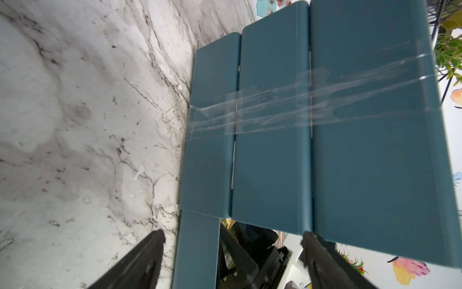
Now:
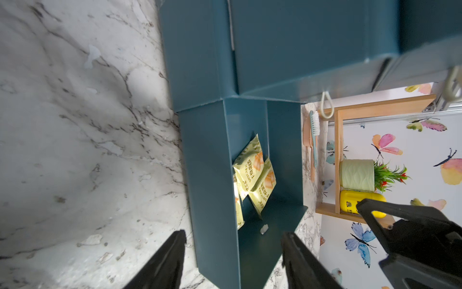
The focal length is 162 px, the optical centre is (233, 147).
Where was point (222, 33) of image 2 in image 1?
[227, 180]
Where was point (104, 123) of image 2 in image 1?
[131, 220]
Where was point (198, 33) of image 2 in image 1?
[212, 171]
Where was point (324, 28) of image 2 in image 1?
[281, 210]
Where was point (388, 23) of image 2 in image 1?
[308, 221]
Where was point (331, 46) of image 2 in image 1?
[284, 220]
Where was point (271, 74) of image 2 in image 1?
[253, 218]
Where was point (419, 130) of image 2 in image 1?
hidden
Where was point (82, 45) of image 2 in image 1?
[136, 165]
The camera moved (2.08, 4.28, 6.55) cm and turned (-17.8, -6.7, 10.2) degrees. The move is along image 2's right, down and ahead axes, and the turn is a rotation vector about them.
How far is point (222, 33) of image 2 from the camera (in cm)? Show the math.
Match in image 1: (227, 180)
Lens distortion: small, but non-square pixels can throw off triangulation
Depth ≈ 9.7 cm
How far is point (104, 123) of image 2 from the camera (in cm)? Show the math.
Match in image 1: (131, 220)
Lens distortion: small, but non-square pixels can throw off triangulation
Depth ≈ 11.3 cm
